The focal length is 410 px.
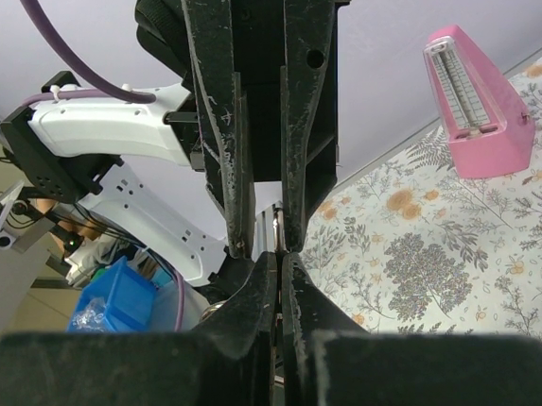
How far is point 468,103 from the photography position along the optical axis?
0.517m

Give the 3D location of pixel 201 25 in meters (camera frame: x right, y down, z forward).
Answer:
(-0.029, -0.075, 0.173)

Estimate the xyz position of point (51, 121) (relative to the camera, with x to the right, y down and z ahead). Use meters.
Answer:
(-0.212, -0.079, 0.401)

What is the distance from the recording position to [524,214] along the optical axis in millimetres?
482

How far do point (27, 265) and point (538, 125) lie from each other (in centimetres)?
268.9

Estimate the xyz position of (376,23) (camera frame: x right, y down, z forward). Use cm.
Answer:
(18.7, -31.7, 71.5)

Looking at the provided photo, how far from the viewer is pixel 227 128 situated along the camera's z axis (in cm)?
16.0

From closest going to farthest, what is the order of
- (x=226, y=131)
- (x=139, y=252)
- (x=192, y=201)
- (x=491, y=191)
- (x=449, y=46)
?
(x=226, y=131), (x=449, y=46), (x=491, y=191), (x=192, y=201), (x=139, y=252)

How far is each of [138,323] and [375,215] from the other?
0.558 metres

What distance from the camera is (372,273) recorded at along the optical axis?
0.581 metres

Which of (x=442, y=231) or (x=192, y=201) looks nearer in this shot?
(x=442, y=231)

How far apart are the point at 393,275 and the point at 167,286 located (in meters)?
0.598

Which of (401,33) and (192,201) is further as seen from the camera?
(192,201)

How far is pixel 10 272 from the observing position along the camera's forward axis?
2368mm

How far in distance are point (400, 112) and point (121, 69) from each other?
1.750 ft

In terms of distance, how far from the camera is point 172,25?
264 millimetres

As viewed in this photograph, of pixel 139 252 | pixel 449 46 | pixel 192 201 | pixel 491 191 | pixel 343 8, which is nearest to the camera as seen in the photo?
pixel 449 46

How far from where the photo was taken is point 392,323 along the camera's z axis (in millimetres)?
504

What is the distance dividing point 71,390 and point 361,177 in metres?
0.764

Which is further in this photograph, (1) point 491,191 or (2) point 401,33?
(2) point 401,33

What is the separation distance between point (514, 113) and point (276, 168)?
449mm

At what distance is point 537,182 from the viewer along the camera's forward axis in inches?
19.68

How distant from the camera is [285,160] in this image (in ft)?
0.508
